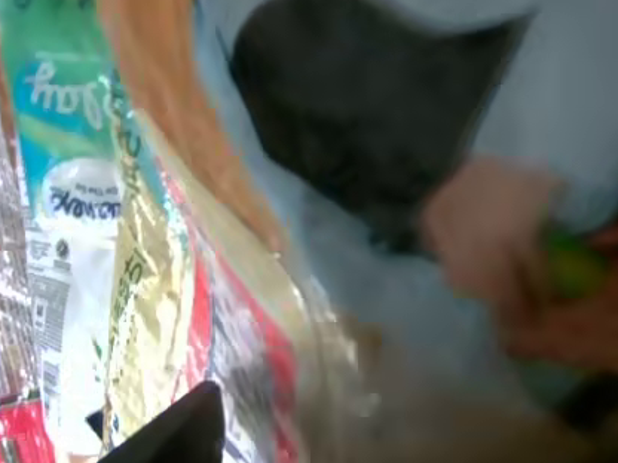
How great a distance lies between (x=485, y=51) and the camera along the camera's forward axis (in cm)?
3.7

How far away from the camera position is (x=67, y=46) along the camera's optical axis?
12.8cm

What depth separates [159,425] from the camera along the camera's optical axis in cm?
7.5

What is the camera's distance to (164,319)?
4.16 inches

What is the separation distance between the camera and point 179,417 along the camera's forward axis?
78 mm

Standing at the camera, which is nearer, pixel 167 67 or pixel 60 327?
pixel 167 67

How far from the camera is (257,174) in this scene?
4.8 cm

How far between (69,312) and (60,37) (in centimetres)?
11.0

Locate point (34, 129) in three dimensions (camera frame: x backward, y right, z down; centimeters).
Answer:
(-14.0, -7.5, -2.8)

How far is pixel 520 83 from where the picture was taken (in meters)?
0.04

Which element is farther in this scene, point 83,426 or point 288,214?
point 83,426

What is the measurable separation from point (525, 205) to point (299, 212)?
0.067ft

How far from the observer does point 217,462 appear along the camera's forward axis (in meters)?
0.09

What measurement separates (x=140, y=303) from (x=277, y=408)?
0.172 feet

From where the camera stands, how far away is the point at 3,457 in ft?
0.81

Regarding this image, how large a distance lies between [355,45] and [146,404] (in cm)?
10.9

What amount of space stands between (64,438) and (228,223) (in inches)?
7.67

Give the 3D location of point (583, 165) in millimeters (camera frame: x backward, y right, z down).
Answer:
(-37, 22, -5)

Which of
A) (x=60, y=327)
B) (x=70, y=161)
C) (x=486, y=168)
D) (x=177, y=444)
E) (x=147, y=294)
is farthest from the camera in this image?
(x=60, y=327)

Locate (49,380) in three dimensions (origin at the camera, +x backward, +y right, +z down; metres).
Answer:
(-0.205, -0.105, 0.061)

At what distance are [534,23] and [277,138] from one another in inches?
0.94

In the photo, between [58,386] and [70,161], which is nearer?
[70,161]

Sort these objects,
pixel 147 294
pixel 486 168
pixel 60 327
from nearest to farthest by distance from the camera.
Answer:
1. pixel 486 168
2. pixel 147 294
3. pixel 60 327
